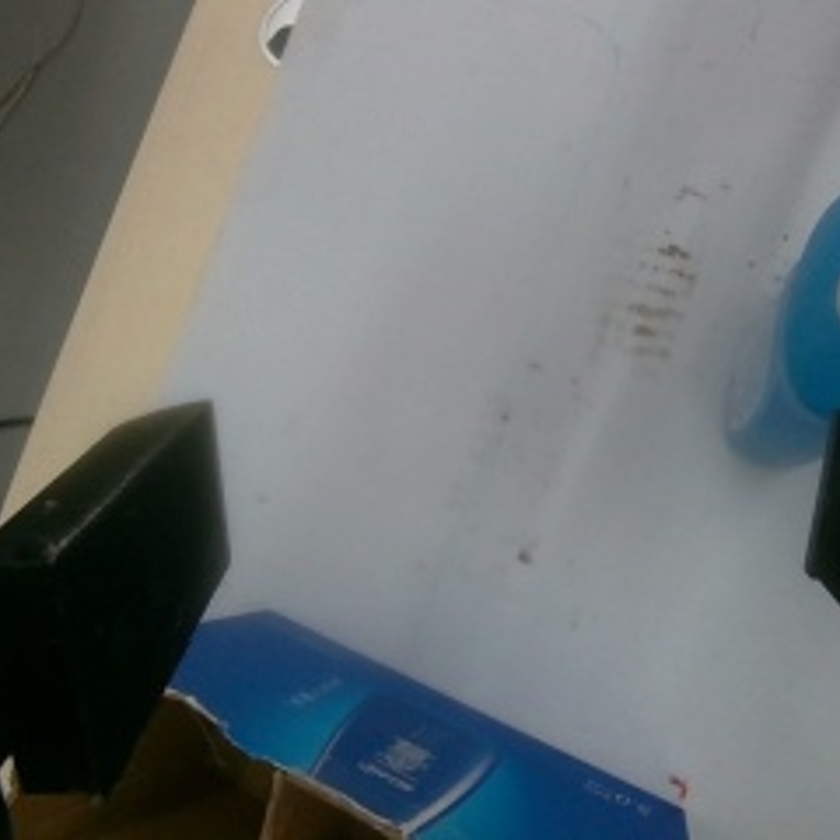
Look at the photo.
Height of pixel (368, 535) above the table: 0 centimetres
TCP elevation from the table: 30 centimetres
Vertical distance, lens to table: 41 centimetres
